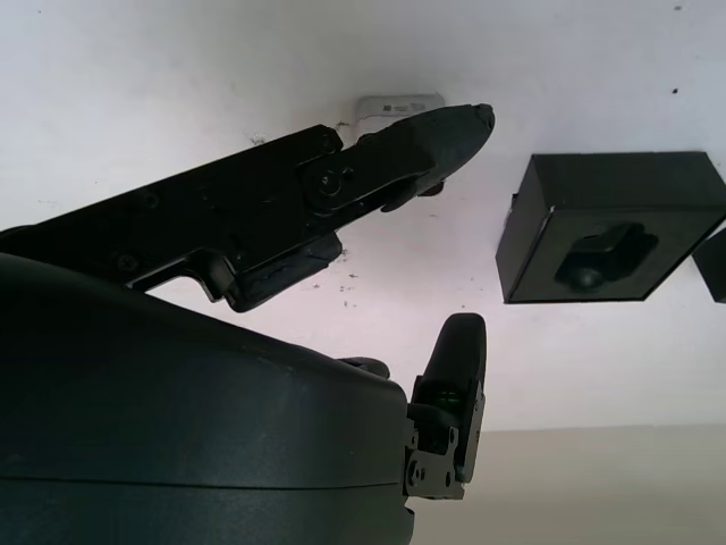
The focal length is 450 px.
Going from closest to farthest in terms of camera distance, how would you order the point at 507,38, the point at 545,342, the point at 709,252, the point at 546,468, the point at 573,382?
the point at 507,38
the point at 709,252
the point at 545,342
the point at 573,382
the point at 546,468

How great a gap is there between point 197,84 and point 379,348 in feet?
0.984

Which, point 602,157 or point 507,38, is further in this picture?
point 602,157

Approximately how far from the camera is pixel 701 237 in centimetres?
21.3

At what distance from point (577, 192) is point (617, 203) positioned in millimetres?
17

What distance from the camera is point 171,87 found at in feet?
0.606

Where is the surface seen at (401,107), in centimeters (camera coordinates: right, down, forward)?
(1.2, -7.0, 18.9)

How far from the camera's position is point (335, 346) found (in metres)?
0.425

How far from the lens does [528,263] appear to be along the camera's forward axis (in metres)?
0.233

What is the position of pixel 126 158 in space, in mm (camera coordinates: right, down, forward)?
(-121, -57, 217)

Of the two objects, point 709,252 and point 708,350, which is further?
point 708,350

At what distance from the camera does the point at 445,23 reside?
0.534 ft

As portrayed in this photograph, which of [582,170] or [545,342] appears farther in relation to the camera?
[545,342]

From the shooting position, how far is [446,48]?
0.171m

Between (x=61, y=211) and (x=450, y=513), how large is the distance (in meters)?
0.891

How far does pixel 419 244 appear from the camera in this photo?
0.283 metres

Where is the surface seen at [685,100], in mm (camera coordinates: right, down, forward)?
(135, -75, 191)

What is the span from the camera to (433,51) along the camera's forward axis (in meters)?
0.172

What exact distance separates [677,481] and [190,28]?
43.72 inches

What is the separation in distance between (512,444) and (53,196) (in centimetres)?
85.4

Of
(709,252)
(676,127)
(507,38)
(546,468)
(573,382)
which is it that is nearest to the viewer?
(507,38)

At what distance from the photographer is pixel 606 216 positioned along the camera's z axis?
20.0cm

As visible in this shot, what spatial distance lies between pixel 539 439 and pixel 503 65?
2.823 feet
